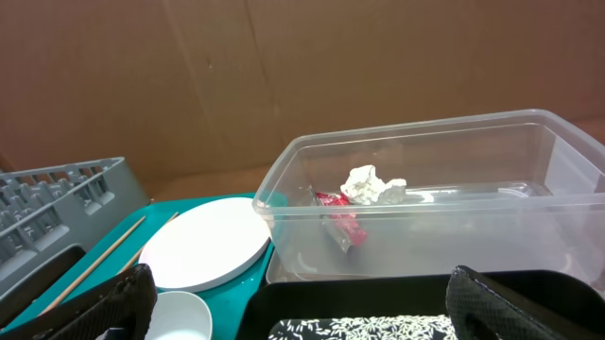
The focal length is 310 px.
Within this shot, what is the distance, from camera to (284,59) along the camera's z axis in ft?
1.834

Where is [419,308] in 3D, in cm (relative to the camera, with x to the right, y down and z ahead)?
(10.6, 12.3, 26.9)

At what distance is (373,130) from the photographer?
1.366 ft

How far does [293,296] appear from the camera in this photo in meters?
0.288

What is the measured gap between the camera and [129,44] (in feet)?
1.918

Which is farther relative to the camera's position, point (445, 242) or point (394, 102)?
point (394, 102)

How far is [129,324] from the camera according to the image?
0.272 ft

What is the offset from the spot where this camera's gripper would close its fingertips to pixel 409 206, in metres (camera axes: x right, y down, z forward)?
(0.092, -0.004, 0.160)

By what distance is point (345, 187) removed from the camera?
15.99 inches

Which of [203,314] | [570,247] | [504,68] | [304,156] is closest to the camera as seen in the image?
[570,247]

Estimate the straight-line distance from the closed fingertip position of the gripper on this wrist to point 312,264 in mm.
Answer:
248

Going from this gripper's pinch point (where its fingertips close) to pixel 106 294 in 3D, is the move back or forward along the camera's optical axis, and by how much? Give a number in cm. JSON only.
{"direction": "back", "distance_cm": 2.2}

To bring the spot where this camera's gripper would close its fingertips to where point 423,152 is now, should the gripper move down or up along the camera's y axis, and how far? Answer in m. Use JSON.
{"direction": "up", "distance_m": 0.057}

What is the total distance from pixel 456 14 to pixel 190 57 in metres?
0.469

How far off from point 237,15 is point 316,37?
143 mm

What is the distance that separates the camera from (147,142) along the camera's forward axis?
26.95 inches

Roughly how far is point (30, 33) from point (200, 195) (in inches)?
18.51

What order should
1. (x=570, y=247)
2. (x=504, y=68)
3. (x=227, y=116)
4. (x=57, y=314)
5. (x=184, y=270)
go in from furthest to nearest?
(x=227, y=116), (x=504, y=68), (x=184, y=270), (x=570, y=247), (x=57, y=314)

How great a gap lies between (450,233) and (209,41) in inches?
20.12

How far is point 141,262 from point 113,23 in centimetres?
45.3

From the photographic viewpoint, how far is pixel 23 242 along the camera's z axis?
1.349ft

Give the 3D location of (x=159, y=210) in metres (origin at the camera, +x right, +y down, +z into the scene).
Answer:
(-0.256, 0.076, 0.557)

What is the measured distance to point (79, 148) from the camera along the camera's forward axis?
28.51 inches

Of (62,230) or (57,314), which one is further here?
(62,230)

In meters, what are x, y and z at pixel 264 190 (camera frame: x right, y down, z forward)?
(-0.038, 0.023, 0.332)

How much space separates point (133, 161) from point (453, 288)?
2.503ft
